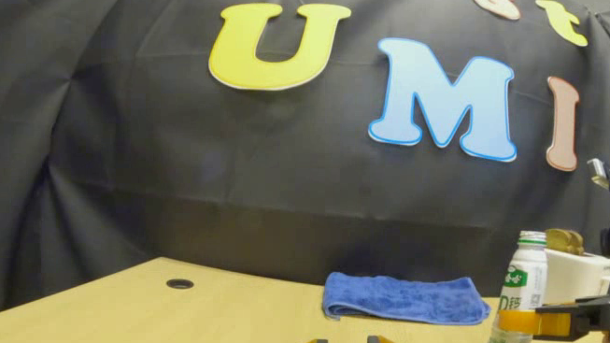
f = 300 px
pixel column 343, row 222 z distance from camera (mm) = 635
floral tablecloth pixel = can't see any floral tablecloth
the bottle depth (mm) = 243
